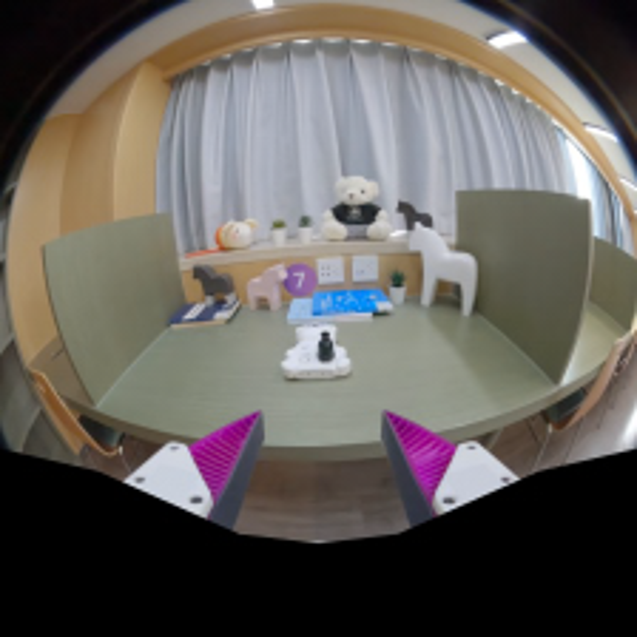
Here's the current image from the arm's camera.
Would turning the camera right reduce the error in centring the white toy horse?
yes

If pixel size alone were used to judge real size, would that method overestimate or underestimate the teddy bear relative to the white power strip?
underestimate

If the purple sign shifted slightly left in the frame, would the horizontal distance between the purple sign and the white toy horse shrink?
no

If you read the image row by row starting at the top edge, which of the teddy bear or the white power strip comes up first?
the teddy bear

